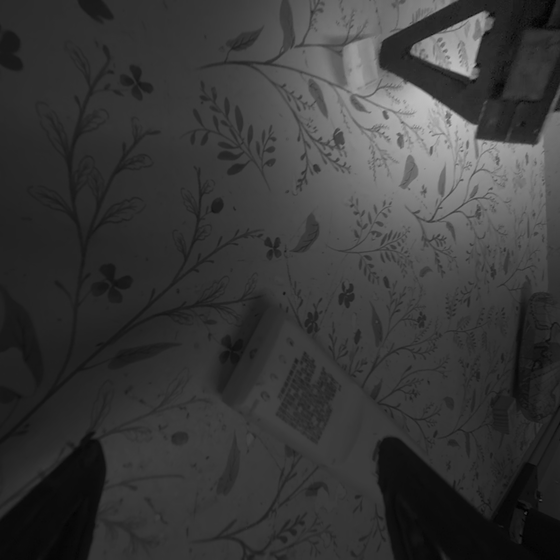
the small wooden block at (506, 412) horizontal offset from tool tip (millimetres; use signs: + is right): 299
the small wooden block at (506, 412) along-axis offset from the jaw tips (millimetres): 187
